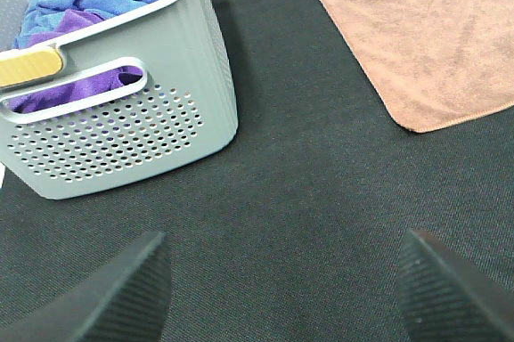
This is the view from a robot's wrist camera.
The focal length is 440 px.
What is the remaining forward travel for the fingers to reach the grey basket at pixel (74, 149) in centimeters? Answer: 28.4
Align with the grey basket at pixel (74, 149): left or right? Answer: left
